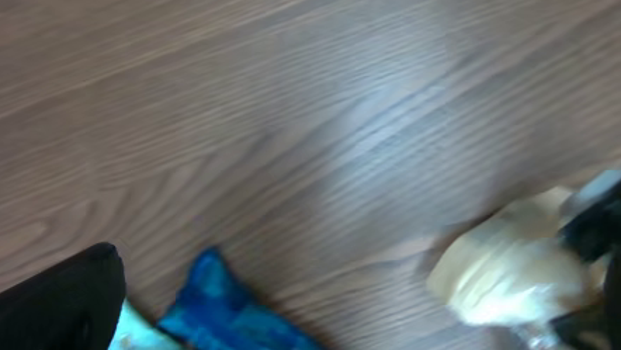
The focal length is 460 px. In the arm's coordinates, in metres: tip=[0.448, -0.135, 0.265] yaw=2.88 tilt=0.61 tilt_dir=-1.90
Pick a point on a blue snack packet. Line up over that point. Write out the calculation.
Blue snack packet: at (217, 318)
Spot straight below the gripper: (338, 203)
Error right in the picture ≈ -0.082 m
Error up in the picture ≈ -0.076 m
Picture right, in the arm's axes = (cos(yaw), sin(yaw)) = (cos(2.88), sin(2.88)) = (-0.966, 0.259)
Picture up, in the arm's axes = (-sin(yaw), cos(yaw)) = (-0.259, -0.966)
Move = error right × picture right + error up × picture up = -0.082 × (-0.966, 0.259) + (-0.076) × (-0.259, -0.966) = (0.099, 0.052) m
Target = tip + move = (0.448, -0.135) + (0.099, 0.052) = (0.547, -0.083) m
Distance to move = √(0.099² + 0.052²) = 0.112 m
Lined up before the move (within 0.02 m)? 0.112 ≥ 0.02, so no
